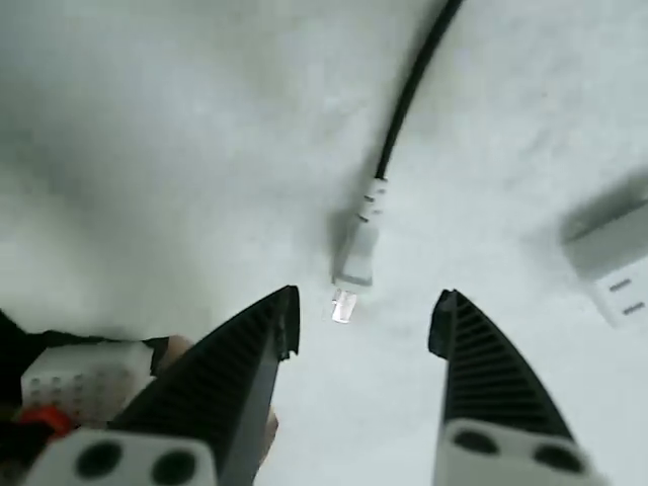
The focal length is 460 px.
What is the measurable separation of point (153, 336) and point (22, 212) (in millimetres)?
71

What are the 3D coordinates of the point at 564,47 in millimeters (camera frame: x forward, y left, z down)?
(134, -68, -57)

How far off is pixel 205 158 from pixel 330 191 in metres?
0.04

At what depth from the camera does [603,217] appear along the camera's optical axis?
6.26 inches

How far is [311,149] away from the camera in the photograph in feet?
0.51

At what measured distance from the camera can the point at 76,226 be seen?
175mm

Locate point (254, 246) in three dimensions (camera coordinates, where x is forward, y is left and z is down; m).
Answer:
(0.175, 0.030, 0.001)

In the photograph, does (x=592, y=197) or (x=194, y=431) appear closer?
(x=194, y=431)

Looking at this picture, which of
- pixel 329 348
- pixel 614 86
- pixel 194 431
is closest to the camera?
pixel 194 431

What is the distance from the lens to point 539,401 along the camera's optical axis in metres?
0.09

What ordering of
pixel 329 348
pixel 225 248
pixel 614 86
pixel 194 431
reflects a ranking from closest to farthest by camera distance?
1. pixel 194 431
2. pixel 614 86
3. pixel 225 248
4. pixel 329 348

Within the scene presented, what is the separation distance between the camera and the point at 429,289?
0.18 meters

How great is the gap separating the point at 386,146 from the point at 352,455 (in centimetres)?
16.4

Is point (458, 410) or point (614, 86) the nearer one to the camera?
point (458, 410)

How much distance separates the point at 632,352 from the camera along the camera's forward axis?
0.19 metres

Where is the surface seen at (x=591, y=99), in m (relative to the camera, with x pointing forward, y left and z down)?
(0.140, -0.079, -0.044)

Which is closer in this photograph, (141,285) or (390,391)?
(141,285)

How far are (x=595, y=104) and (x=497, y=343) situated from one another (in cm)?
8.7

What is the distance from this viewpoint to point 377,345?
196 mm

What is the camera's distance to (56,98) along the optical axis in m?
0.15

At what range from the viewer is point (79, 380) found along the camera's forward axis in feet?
0.60

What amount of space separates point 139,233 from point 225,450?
0.388 feet
